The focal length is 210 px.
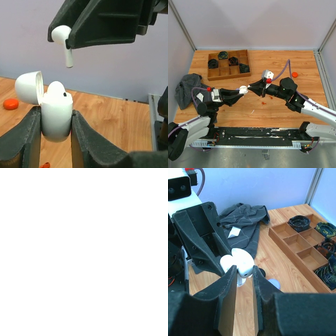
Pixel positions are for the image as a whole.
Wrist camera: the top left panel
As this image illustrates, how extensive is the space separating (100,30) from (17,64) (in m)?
0.824

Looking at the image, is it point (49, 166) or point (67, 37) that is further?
point (49, 166)

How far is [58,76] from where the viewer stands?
0.913 metres

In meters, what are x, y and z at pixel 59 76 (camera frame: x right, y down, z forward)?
(-0.107, -0.033, 0.911)

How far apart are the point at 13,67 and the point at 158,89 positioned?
62.5 centimetres

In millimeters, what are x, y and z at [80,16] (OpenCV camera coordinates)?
(-3, -52, 162)

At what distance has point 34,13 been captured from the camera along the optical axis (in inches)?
33.02

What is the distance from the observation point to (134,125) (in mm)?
624

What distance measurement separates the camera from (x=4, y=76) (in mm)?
976

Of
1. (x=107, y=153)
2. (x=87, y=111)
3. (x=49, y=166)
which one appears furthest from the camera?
(x=87, y=111)

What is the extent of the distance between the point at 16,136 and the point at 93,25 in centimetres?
11.3

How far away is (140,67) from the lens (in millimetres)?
824

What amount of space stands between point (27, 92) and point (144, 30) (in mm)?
141

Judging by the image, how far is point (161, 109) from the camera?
509mm

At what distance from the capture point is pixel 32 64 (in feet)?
3.022

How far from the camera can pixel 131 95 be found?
0.870m

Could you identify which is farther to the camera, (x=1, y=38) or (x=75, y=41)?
(x=1, y=38)
